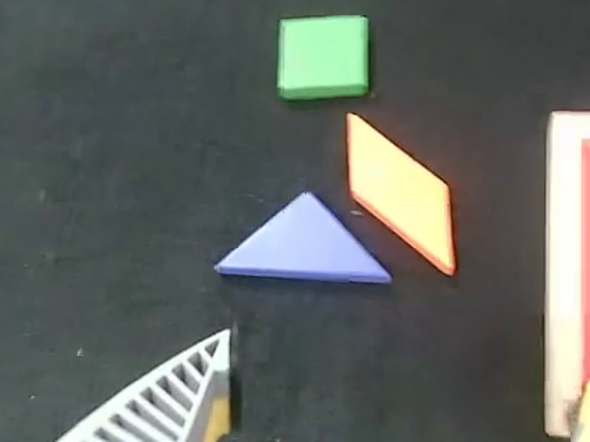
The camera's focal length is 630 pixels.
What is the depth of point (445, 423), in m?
0.216
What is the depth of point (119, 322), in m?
0.250
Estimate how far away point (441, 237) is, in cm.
22.6
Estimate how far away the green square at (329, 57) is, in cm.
25.8
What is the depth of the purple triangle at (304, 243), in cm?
24.2
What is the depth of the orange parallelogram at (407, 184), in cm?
23.5
